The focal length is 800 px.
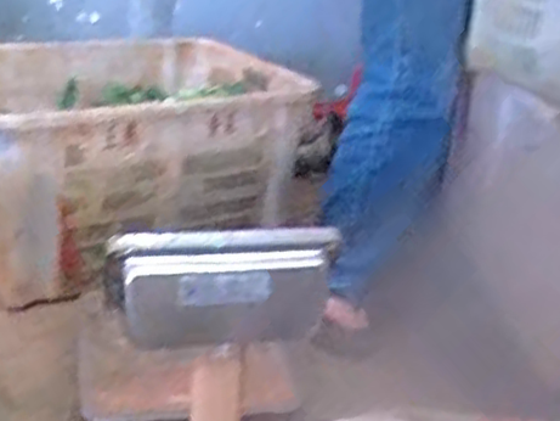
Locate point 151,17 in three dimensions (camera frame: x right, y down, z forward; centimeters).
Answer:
(-34.3, -51.2, 211.4)

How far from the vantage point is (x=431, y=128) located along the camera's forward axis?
1.261 metres

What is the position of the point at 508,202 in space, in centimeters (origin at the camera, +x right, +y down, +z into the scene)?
(34.5, -1.2, 121.8)

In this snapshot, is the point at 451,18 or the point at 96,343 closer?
the point at 96,343

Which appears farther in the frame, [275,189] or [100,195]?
[275,189]

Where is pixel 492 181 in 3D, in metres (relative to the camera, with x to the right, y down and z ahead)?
(0.320, -0.043, 1.213)

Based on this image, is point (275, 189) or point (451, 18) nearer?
point (451, 18)

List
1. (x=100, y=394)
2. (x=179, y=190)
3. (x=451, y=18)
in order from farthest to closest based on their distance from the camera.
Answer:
(x=179, y=190) > (x=451, y=18) > (x=100, y=394)

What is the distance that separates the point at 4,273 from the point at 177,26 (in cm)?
103.7

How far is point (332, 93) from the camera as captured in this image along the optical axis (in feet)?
7.218

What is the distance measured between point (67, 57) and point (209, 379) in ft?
3.114

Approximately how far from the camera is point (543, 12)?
3.172 feet

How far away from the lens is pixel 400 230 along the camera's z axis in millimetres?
1358

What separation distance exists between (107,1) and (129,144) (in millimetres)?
894

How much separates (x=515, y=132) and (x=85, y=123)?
63.8 cm

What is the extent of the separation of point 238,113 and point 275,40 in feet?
2.677

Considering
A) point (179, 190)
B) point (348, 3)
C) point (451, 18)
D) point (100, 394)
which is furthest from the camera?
point (348, 3)

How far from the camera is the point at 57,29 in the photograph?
2.031 metres

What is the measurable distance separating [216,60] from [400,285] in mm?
680

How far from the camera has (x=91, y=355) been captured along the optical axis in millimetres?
1103

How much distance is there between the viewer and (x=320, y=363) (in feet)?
4.592

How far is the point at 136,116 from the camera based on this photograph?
127.9cm

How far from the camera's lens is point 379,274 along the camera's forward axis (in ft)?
4.670
